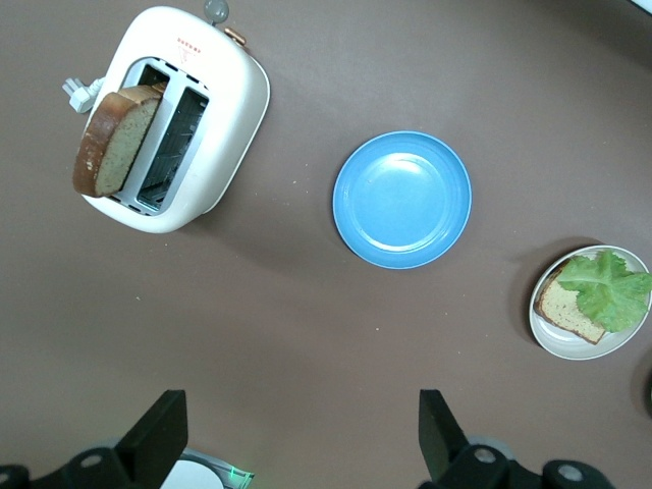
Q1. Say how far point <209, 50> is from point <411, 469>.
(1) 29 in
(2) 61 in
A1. 1

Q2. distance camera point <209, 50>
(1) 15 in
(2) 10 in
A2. 1

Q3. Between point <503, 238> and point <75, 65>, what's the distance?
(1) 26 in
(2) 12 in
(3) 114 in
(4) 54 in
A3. 1

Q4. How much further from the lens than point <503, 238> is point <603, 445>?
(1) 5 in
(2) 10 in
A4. 1

